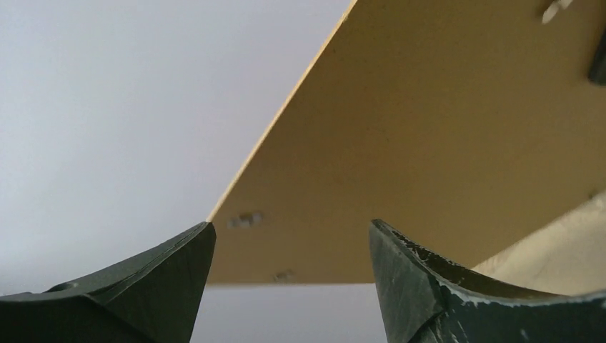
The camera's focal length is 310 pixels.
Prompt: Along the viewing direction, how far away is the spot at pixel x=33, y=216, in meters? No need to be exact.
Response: 0.59 m

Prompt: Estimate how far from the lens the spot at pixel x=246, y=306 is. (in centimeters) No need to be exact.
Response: 68 cm

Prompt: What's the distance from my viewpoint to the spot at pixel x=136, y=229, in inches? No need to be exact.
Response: 24 in

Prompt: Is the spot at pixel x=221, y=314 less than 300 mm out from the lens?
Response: no

